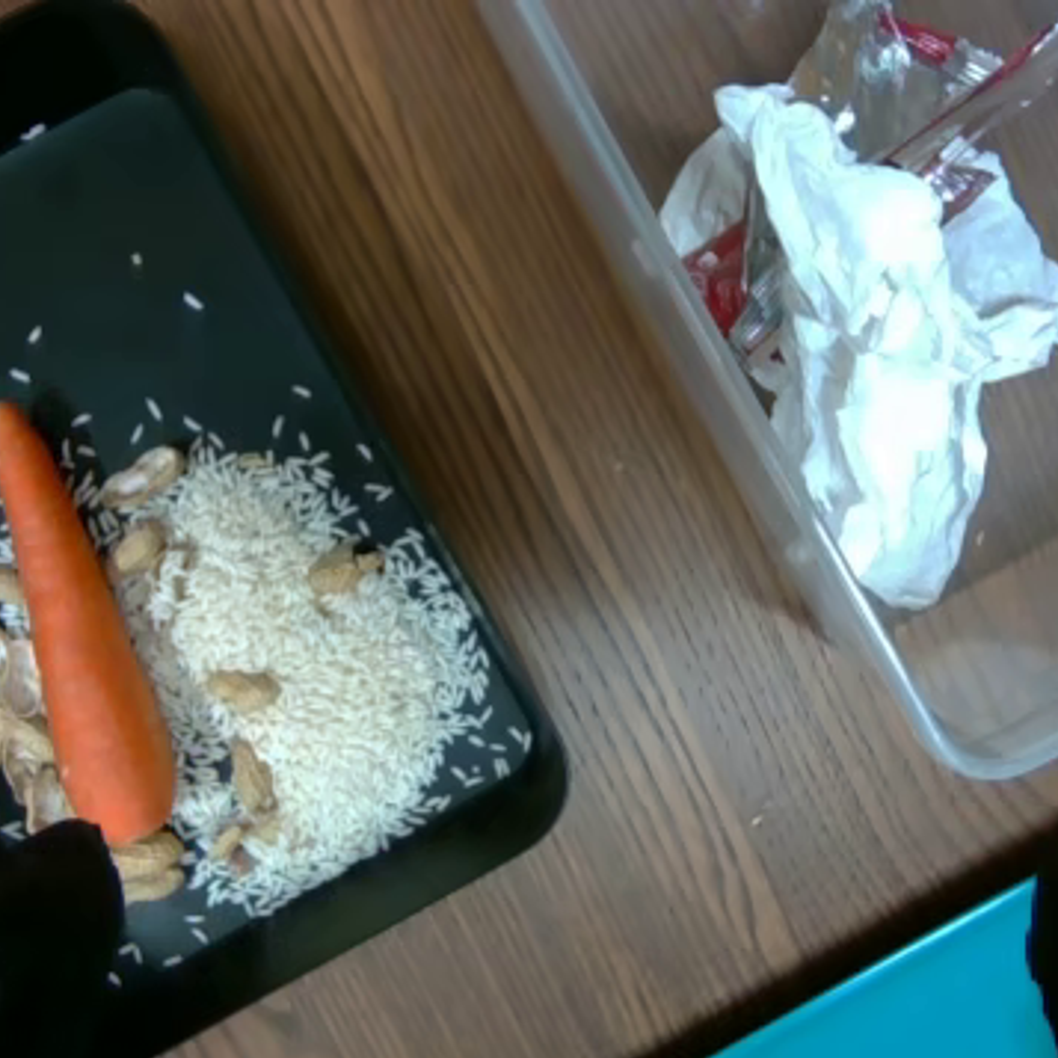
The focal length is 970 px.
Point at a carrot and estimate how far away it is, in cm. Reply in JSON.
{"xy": [96, 694], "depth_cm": 28.1}
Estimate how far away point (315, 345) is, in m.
0.30
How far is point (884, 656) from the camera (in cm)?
22.3
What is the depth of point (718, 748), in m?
0.32
